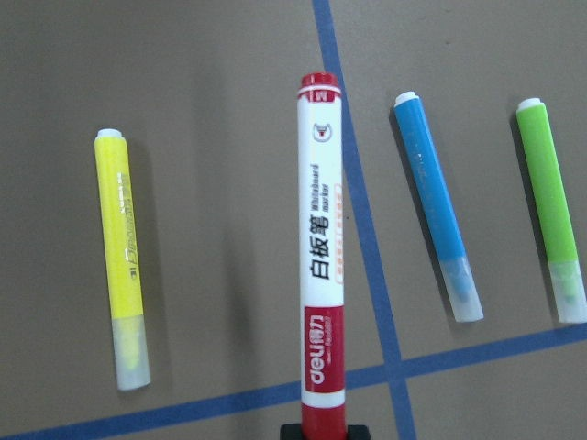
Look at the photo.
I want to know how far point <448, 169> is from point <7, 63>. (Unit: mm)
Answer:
Approximately 254 mm.
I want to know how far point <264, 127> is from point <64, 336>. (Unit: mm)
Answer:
Approximately 153 mm.
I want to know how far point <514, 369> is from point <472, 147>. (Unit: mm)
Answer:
Approximately 131 mm.
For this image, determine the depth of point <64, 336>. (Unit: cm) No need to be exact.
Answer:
Approximately 22 cm.
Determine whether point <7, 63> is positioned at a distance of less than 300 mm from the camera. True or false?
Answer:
True.
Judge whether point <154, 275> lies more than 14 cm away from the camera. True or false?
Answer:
True.
